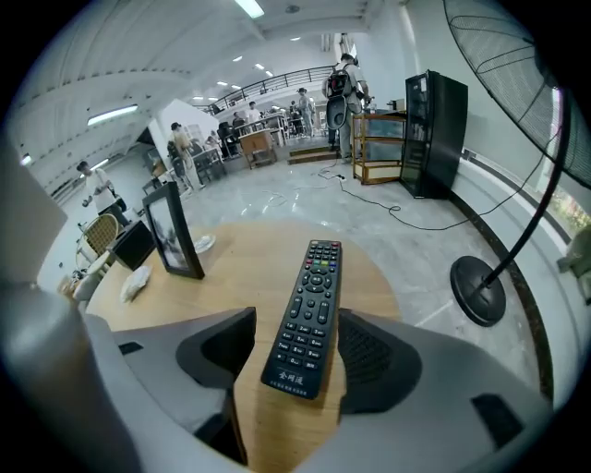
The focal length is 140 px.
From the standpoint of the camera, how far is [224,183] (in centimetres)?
257.5

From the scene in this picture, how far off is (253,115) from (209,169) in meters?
1.900

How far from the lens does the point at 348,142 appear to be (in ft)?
5.766

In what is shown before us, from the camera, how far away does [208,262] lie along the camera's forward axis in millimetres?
222

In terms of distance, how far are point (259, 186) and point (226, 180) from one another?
144.1 centimetres

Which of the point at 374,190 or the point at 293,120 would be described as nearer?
the point at 374,190

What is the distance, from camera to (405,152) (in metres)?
1.019

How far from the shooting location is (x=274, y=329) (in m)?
0.127

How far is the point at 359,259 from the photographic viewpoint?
0.173 m

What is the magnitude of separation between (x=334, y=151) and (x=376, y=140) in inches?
58.25

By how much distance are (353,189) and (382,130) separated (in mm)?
869

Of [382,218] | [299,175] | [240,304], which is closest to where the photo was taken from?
[240,304]

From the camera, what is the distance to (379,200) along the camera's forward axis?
106.9cm

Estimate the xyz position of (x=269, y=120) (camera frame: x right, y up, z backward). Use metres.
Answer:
(-0.663, 3.043, -2.844)

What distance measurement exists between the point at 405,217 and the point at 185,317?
48.30 inches

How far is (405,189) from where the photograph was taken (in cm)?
113.0

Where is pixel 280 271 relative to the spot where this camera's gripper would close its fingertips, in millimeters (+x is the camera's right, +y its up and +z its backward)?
(-13, 12, -75)

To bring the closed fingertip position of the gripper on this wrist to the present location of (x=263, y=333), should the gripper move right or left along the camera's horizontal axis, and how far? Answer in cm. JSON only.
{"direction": "left", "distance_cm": 2.6}

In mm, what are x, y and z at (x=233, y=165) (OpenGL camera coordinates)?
(-1660, 1997, -3269)

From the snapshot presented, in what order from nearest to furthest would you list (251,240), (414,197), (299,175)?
1. (251,240)
2. (414,197)
3. (299,175)

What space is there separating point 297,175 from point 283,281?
200.4cm

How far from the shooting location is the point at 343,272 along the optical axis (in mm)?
162

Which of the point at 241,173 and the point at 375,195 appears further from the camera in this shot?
the point at 241,173

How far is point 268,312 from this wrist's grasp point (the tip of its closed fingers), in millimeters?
50

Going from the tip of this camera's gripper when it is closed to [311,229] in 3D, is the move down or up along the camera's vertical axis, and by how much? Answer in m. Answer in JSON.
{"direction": "up", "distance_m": 0.071}

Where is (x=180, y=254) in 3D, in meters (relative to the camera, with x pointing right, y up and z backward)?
(-0.183, -0.022, -0.184)

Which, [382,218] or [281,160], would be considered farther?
[281,160]
